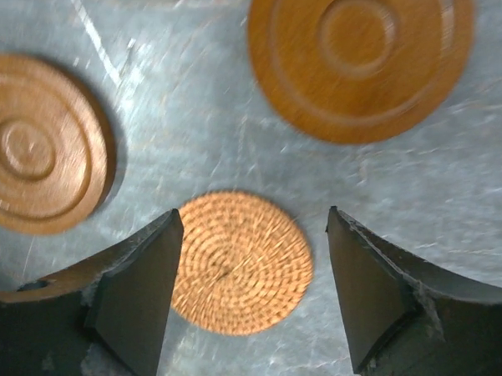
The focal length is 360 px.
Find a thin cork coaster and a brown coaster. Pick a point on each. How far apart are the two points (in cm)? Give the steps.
Thin cork coaster: pixel (245, 267), depth ≈ 22.3 cm
Brown coaster: pixel (359, 37), depth ≈ 18.1 cm
Difference across the image ≈ 13.9 cm
Depth difference = 22.3 - 18.1 = 4.2 cm
Distance = sqrt(difference across the image^2 + depth difference^2) = sqrt(13.9^2 + 4.2^2) = 14.5 cm
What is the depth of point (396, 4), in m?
0.174
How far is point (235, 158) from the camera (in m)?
0.211
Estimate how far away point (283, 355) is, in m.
0.244
